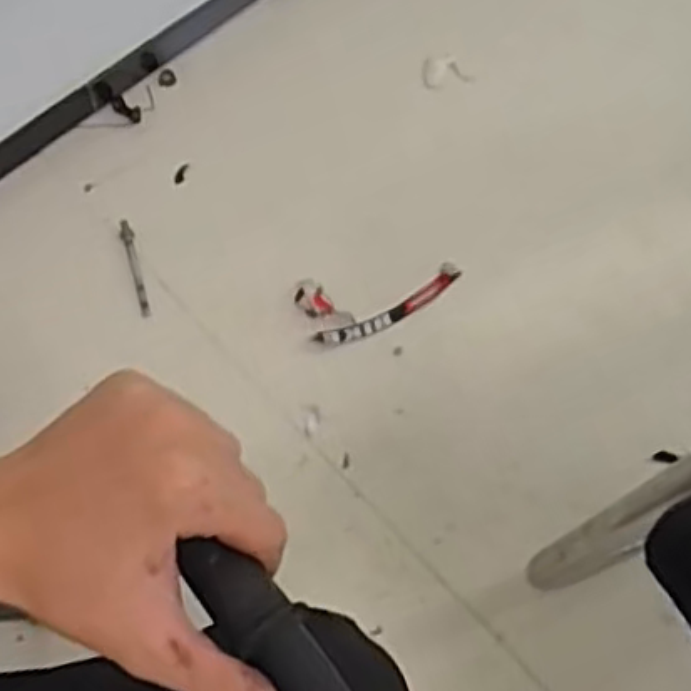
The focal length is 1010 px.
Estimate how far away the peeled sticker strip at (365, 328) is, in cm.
103.1
